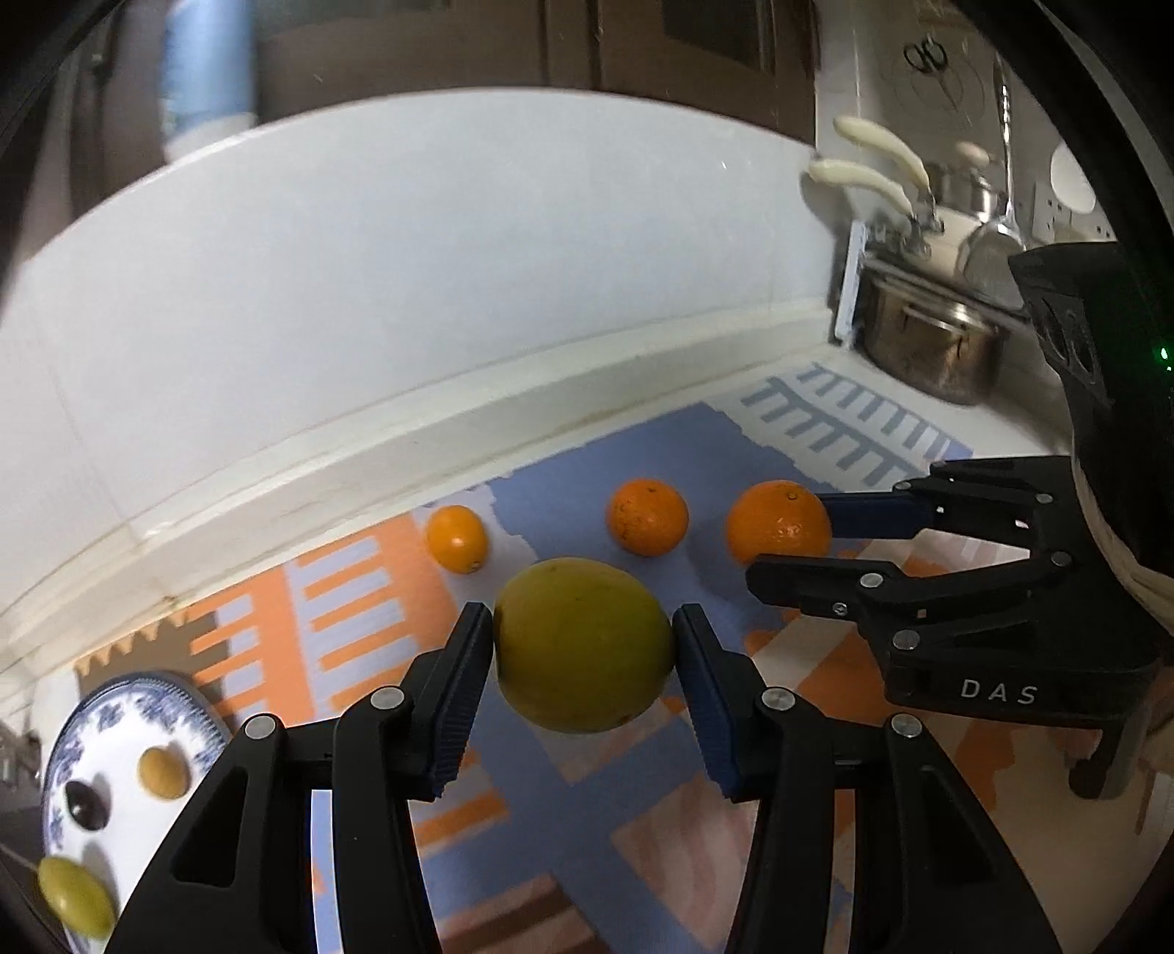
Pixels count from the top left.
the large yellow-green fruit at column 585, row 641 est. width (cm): 4.4
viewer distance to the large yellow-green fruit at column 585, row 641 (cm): 10.0
